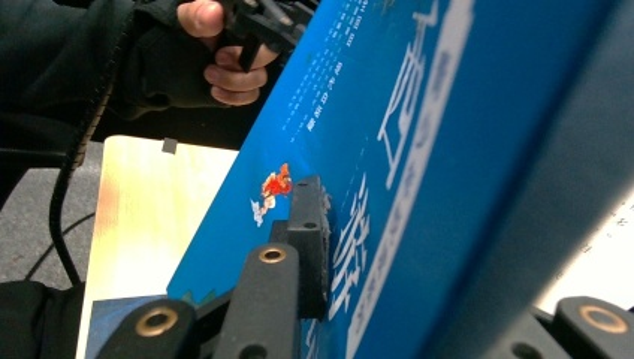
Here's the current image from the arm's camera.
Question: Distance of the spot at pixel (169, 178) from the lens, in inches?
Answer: about 17.9 inches

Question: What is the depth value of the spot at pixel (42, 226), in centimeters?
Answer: about 100.8 centimeters

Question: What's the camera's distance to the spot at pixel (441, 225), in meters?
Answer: about 0.050 meters

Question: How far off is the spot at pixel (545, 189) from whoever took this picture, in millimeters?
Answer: about 40 millimeters

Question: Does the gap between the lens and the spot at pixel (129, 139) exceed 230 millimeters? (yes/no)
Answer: yes

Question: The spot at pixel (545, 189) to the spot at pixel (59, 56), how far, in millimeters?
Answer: about 369 millimeters

